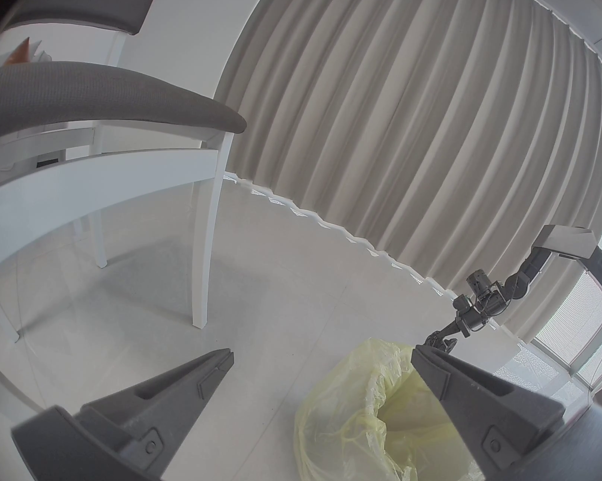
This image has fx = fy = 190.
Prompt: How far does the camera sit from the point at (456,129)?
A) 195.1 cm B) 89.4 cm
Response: B)

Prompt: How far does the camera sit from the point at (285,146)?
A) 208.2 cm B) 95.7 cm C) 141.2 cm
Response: C)

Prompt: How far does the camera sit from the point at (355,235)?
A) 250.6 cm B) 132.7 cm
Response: B)

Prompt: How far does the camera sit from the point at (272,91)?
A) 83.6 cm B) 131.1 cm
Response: B)

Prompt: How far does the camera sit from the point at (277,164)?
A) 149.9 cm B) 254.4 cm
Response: A)

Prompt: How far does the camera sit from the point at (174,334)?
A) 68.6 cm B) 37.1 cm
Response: B)

